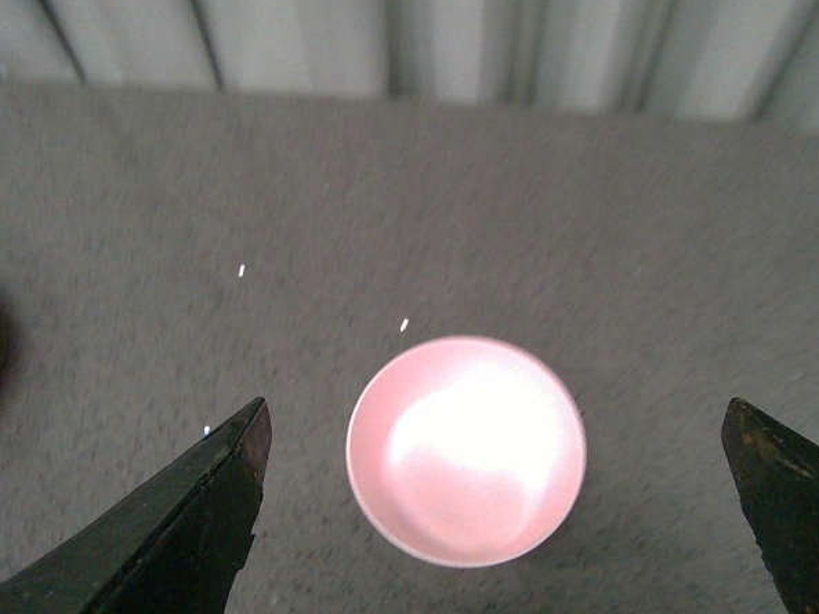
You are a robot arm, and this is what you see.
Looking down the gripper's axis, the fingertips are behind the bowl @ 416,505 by 0.122 m.
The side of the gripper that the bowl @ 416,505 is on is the left.
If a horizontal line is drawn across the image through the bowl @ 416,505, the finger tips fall above it.
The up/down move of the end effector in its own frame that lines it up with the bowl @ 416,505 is 0.179 m down.
